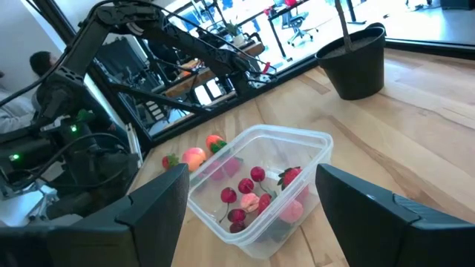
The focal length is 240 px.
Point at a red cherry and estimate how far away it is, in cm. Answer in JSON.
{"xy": [246, 185], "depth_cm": 36.2}
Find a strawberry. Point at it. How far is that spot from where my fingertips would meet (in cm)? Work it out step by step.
Where the fingertips would meet: at (260, 175), depth ≈ 10.9 cm
Strawberry: at (284, 176), depth ≈ 31.7 cm
Forward = object depth - fingertip depth = 31.7 - 10.9 = 20.8 cm
Right of the fingertips ≈ 5.2 cm
Down from the fingertips ≈ 3.8 cm
Total distance = sqrt(forward^2 + right^2 + down^2) = sqrt(20.8^2 + 5.2^2 + 3.8^2) = 21.8 cm
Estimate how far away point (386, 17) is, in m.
4.022
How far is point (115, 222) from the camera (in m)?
0.057
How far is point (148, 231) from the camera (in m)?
0.064
